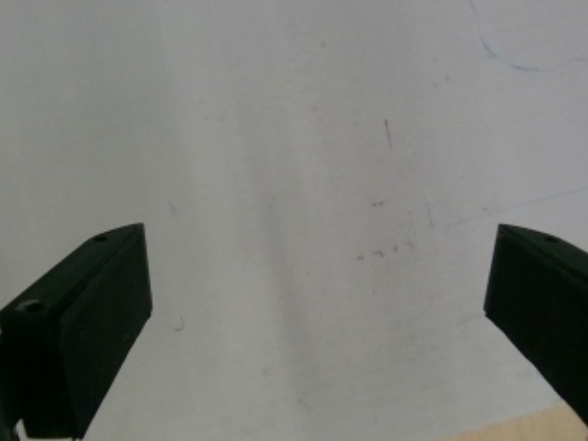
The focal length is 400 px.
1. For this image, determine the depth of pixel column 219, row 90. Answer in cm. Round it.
21 centimetres
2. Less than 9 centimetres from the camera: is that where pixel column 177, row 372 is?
No
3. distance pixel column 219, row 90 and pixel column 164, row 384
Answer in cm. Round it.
16 centimetres
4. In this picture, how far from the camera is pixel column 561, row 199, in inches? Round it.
9 inches
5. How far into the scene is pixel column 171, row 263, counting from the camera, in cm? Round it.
21 centimetres
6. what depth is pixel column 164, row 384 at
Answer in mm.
218 millimetres
